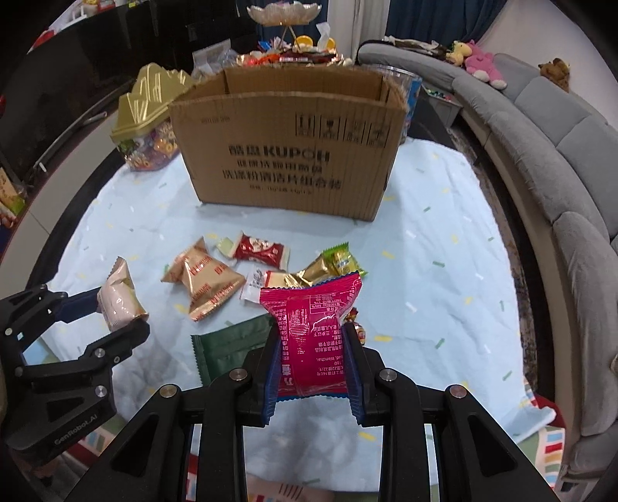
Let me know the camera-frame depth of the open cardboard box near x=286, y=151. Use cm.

about 21.1cm

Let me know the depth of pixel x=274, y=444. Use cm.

about 16.3cm

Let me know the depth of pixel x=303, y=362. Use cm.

about 10.6cm

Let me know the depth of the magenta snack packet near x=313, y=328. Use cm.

about 11.0cm

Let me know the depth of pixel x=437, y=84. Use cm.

about 123.5cm

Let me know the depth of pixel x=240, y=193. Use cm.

about 27.0cm

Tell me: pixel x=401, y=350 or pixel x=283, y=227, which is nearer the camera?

pixel x=401, y=350

